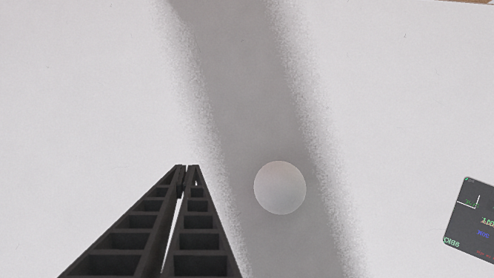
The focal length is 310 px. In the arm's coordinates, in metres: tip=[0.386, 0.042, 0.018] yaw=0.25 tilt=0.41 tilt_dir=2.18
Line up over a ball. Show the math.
Ball: pixel (280, 187)
Spot straight below the gripper: (221, 153)
Offset right in the image ≈ 0.049 m
Offset up in the image ≈ -0.020 m
Image right, in the arm's axes = (cos(yaw), sin(yaw)) = (cos(0.25), sin(0.25)) = (0.969, 0.247)
Image up, in the arm's axes = (-sin(yaw), cos(yaw)) = (-0.247, 0.969)
Move = offset right × image right + offset up × image up = 0.049 × (0.969, 0.247) + (-0.020) × (-0.247, 0.969) = (0.052, -0.007) m
New position = tip + move = (0.386, 0.042) + (0.052, -0.007) = (0.438, 0.035) m
Distance to move = √(0.052² + (-0.007)²) = 0.052 m
Lined up to begin with (within 0.02 m)? 0.052 ≥ 0.02, so no
